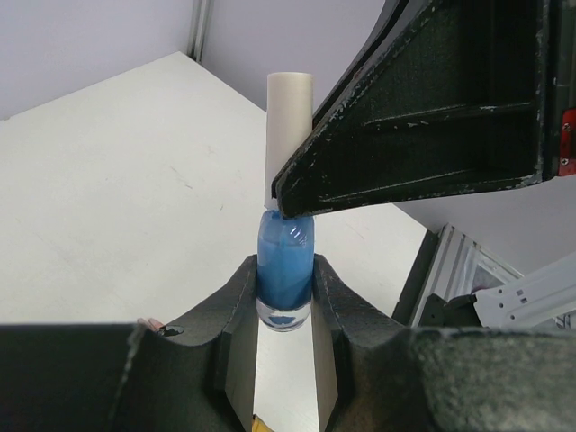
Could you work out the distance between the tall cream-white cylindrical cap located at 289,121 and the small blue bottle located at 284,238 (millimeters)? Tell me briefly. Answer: I'd say 37 mm.
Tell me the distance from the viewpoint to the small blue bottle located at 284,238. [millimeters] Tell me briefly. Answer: Roughly 116 mm from the viewpoint.
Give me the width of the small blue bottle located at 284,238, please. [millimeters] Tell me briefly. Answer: 19 mm or so.
